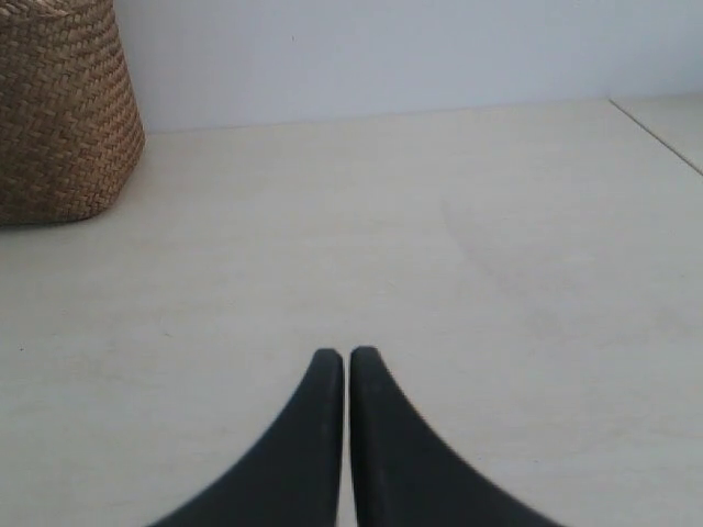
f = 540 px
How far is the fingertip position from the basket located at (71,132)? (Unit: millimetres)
The distance from the fingertips to the basket located at (71,132) is 429 mm.
